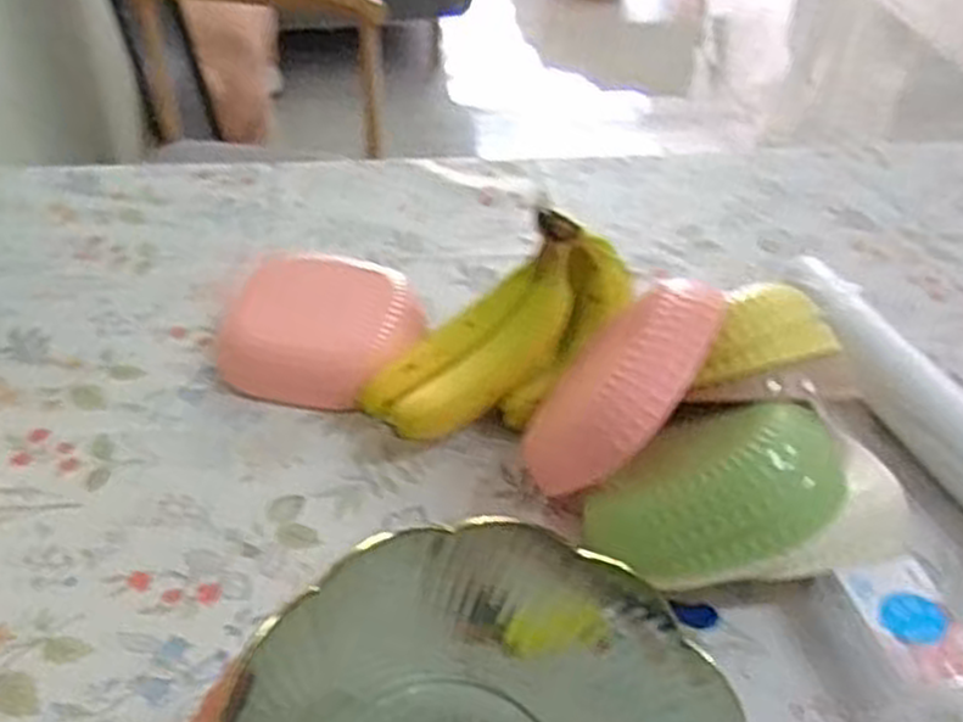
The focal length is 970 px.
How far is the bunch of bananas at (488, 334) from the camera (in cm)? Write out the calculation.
Edge pixels: (604, 238), (409, 440)
Physical span ≈ 18.0 cm
Apparent span = √((604 − 409)² + (440 − 238)²) = 281 px
Distance from the camera = focal length × physical span ÷ apparent span = 970 × 18.0 ÷ 281 = 62.1 cm
